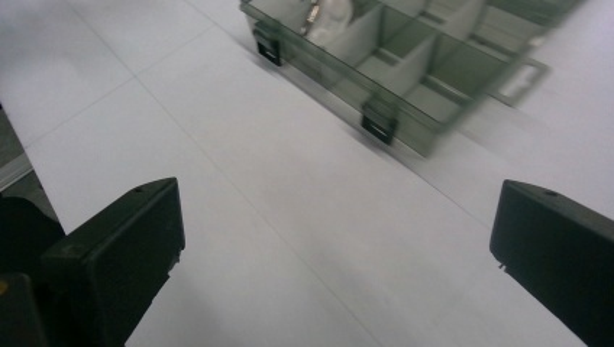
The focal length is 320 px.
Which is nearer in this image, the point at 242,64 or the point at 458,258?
the point at 458,258

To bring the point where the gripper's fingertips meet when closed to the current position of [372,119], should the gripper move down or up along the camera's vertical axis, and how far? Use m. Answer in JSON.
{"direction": "up", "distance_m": 0.044}

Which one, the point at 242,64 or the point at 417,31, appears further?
the point at 242,64

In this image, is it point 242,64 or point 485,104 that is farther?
point 242,64

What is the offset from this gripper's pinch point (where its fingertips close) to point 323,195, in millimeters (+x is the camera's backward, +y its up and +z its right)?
(-96, -6, 3)

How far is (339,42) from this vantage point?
0.220m

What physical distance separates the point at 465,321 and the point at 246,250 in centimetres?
12.9

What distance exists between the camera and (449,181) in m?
0.202

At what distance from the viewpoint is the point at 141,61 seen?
294 mm

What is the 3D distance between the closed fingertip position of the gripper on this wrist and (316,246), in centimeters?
8.9

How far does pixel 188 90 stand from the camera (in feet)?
0.885

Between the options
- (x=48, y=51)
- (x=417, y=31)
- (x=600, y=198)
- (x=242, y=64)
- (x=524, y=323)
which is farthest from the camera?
(x=48, y=51)

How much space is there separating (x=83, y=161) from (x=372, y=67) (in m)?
0.243

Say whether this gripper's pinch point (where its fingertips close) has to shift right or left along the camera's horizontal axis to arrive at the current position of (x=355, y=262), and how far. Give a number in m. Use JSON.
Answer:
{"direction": "right", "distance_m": 0.020}

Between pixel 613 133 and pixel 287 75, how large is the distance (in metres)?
0.231

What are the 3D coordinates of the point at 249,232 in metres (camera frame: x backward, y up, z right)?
(-0.203, -0.037, -0.036)

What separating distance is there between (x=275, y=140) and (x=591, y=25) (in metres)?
0.268

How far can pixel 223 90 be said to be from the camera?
10.42 inches

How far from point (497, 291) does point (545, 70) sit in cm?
13.6

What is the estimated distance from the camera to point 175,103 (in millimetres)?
264

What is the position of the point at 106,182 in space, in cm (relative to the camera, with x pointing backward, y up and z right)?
(-23.5, -0.7, -15.0)

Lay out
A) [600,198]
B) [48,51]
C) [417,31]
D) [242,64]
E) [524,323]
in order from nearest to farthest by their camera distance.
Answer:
[524,323] → [600,198] → [417,31] → [242,64] → [48,51]

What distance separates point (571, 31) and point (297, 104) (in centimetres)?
22.7

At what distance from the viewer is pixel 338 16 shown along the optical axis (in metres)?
0.237

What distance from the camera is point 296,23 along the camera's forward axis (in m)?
0.249

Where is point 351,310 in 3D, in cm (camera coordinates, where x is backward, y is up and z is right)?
(-17.4, -7.6, 2.5)

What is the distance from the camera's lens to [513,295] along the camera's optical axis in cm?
16.7
